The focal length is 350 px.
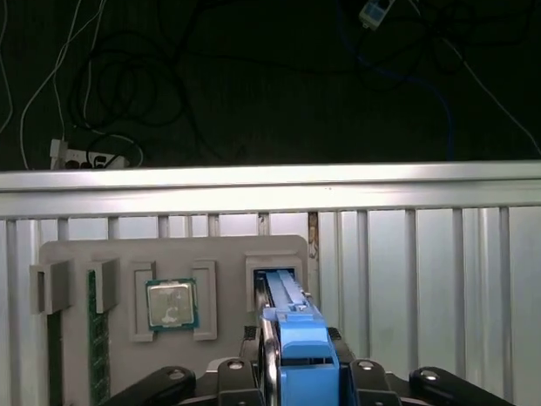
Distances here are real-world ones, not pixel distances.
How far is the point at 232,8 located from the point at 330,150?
0.551m

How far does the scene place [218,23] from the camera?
109.8 cm

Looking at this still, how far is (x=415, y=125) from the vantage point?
1112 mm

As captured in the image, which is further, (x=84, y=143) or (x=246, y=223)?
(x=84, y=143)

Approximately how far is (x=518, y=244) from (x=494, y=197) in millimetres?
45

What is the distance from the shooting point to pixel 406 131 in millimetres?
1110

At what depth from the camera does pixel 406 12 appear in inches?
43.76

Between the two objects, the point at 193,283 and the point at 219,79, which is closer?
the point at 193,283

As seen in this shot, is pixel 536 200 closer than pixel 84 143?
Yes

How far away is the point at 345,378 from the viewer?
0.376 feet

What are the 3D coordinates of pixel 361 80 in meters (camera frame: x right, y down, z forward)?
(0.295, -0.394, 1.109)

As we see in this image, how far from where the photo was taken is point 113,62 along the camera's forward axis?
1100mm

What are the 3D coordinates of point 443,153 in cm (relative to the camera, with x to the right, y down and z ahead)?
(56.3, -16.0, 111.1)

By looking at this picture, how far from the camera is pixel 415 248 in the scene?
27.9 centimetres

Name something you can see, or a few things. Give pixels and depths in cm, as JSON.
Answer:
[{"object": "grey parts tray", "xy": [117, 256], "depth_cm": 26.2}, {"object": "blue-framed disk", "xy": [283, 294], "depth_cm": 17.8}, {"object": "processor", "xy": [172, 304], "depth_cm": 25.1}]

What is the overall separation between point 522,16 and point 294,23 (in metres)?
0.753

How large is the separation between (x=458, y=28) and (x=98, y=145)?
1.229 metres

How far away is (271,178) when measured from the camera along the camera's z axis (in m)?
0.275
